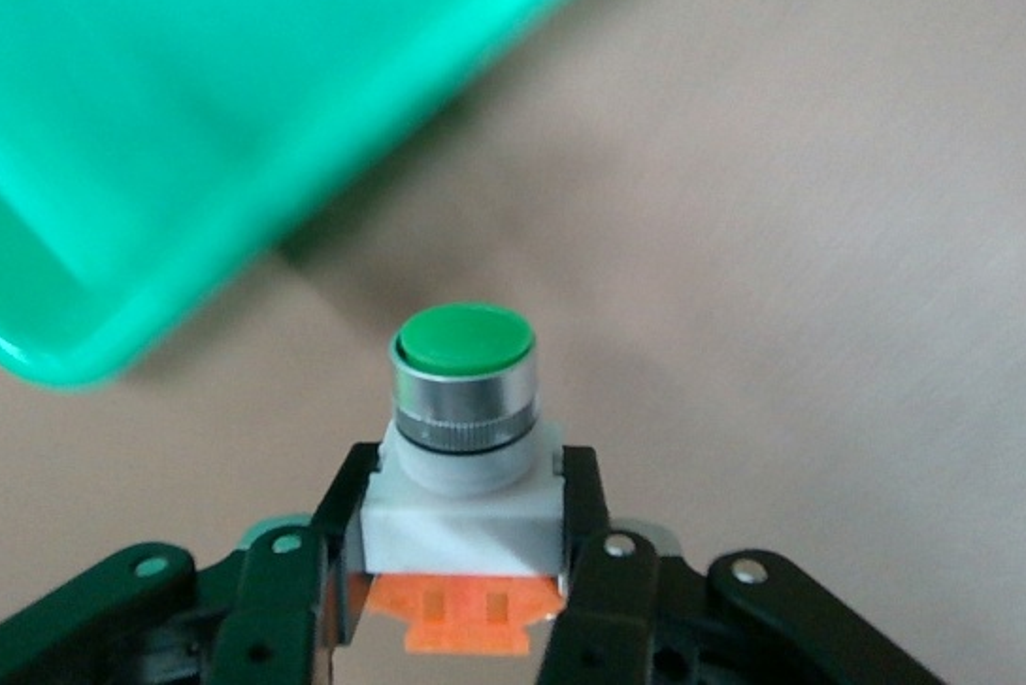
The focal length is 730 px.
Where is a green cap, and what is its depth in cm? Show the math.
Position in the image: (447, 340)
Edge pixels: (398, 340), (532, 340)
Size in pixels = 532 - 398 = 134 px
Physical size: about 2.6 cm
Distance = focal length * physical size / size in pixels = 730 * 2.6 / 134 = 14.2 cm
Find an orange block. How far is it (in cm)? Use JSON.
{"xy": [457, 614], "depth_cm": 14.0}
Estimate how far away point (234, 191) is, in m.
0.20
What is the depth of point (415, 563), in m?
0.14
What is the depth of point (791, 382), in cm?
20.3
